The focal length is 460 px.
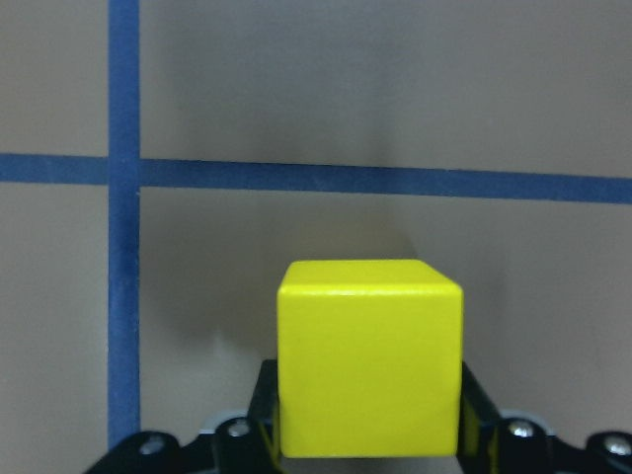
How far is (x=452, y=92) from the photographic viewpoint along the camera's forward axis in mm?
170

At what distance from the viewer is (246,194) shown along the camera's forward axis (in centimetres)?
16.8

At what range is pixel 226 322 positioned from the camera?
17.1 cm

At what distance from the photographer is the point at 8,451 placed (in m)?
0.168

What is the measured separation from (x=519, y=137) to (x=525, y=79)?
2.2 cm

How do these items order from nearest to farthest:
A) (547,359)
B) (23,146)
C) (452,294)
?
(452,294), (23,146), (547,359)

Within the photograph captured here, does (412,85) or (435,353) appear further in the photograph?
(412,85)

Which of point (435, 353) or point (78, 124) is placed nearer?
point (435, 353)

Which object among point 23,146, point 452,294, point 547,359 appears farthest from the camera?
point 547,359

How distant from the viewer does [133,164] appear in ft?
0.538

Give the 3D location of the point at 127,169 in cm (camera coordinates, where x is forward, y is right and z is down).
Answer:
(16.4, -6.8, -2.5)

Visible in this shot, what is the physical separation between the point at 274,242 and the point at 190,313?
4.1cm

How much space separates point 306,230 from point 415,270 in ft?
0.143

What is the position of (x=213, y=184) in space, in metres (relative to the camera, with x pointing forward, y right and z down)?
(0.167, -0.038, -0.020)

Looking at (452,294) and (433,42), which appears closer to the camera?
(452,294)

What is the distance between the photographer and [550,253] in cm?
17.8

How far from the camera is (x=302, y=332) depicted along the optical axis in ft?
0.412

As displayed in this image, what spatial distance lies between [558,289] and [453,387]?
0.261ft

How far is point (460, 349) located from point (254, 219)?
84mm

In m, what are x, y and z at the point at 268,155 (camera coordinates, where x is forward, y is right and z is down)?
(0.167, -0.018, -0.030)

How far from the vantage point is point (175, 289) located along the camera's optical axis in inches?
6.63

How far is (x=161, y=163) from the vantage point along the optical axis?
0.540 ft

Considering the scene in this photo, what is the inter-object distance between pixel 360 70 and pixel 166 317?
11.5 cm
